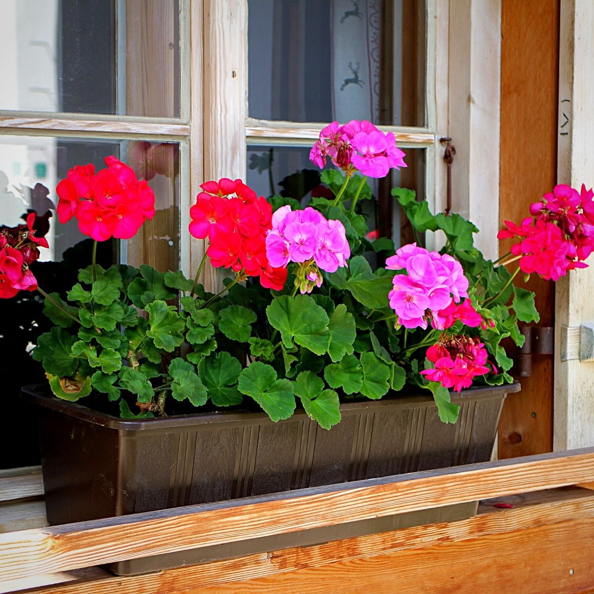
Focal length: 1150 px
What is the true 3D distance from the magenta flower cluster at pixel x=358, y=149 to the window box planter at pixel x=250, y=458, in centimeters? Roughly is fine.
It's about 39cm.
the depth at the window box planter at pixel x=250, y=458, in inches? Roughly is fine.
Estimated at 52in.
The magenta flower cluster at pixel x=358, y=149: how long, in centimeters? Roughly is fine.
I'd guess 11cm.
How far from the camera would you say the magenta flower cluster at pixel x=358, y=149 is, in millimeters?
1389mm from the camera.
